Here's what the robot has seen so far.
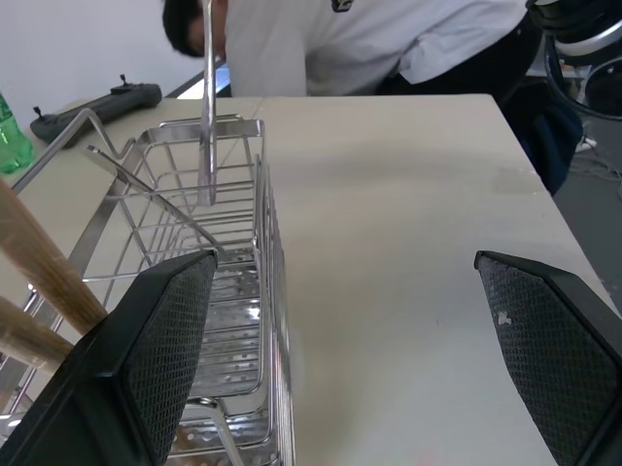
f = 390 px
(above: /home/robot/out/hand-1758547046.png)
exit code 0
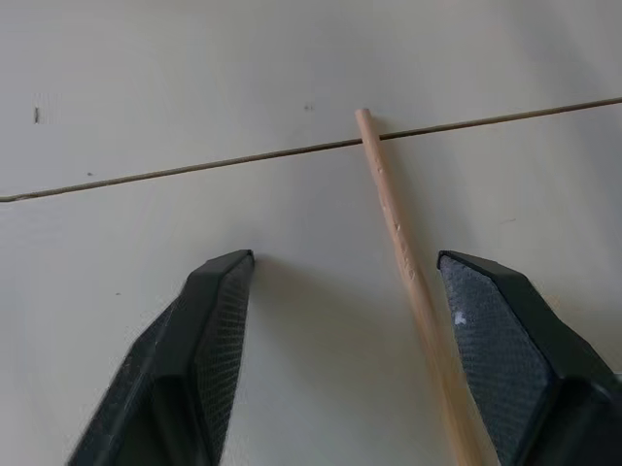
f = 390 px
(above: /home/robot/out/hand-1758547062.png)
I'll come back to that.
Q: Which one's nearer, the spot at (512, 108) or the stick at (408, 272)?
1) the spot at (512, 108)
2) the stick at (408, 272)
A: 2
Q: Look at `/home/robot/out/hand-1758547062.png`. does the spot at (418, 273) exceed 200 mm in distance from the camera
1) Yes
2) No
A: 2
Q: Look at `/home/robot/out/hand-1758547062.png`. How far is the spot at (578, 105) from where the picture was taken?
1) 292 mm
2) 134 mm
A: 2
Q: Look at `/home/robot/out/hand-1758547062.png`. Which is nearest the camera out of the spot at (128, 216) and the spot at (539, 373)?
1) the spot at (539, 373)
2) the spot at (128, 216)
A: 1
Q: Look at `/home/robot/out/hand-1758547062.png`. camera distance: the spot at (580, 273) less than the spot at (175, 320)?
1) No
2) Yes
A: 1
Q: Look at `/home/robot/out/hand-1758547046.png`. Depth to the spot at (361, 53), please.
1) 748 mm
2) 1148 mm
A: 1
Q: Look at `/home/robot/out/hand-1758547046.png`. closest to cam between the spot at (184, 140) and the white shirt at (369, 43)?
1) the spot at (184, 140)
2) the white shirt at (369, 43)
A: 1
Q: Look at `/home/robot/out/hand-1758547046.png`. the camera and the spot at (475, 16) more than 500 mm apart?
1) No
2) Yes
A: 2
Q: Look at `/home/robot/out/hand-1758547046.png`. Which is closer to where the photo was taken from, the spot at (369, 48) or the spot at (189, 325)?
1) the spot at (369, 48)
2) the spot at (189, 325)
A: 2
